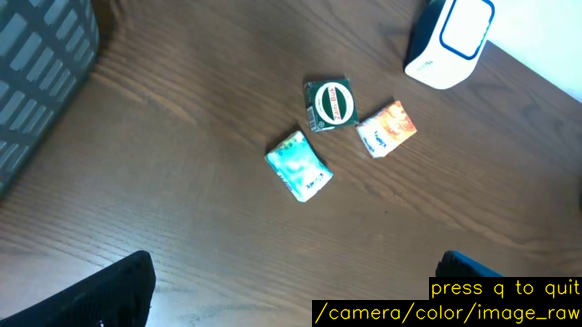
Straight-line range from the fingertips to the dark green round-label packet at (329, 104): 31.9 centimetres.
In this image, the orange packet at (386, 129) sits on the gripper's right.
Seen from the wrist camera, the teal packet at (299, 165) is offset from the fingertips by 0.8 centimetres to the right.
